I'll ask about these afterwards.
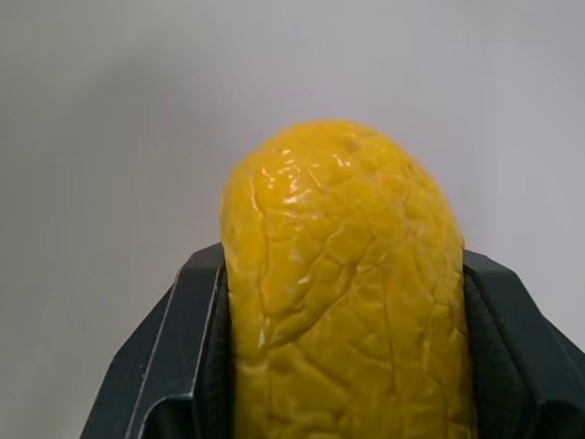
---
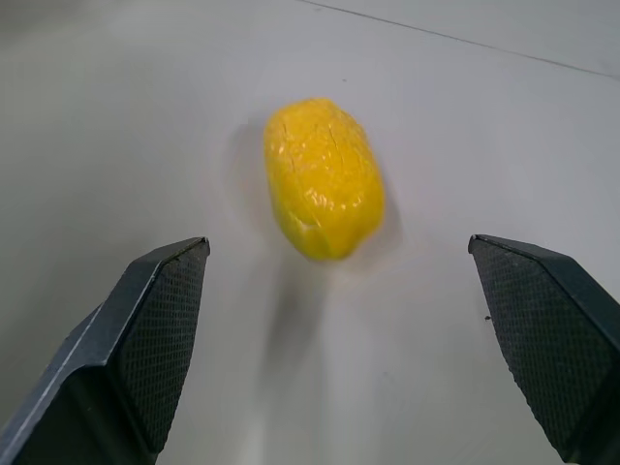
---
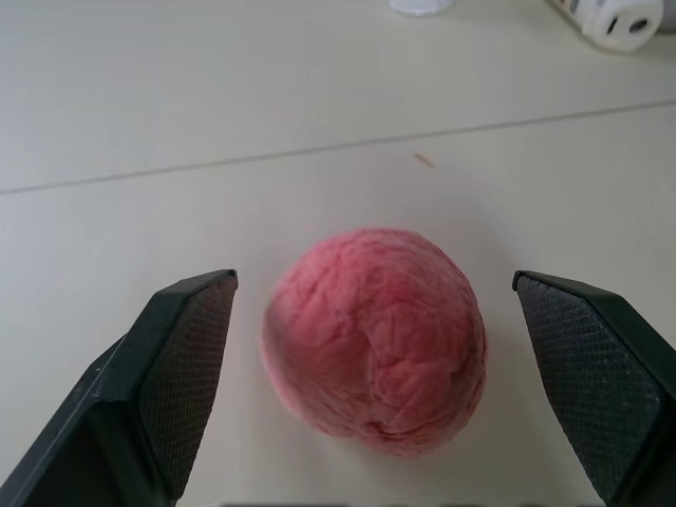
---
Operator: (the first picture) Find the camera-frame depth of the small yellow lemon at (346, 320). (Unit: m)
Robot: The depth is 0.064 meters.
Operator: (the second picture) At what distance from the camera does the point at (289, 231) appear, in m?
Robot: About 0.154 meters from the camera.
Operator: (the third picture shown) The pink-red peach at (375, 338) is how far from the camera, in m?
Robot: It's 0.083 meters away.
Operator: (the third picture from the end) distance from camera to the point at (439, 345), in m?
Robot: 0.067 meters from the camera.
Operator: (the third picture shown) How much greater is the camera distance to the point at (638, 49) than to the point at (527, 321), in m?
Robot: Around 0.138 meters, I think.
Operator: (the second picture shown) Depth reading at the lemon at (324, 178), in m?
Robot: About 0.145 meters from the camera.
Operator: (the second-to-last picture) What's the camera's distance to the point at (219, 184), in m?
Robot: Looks like 0.176 meters.
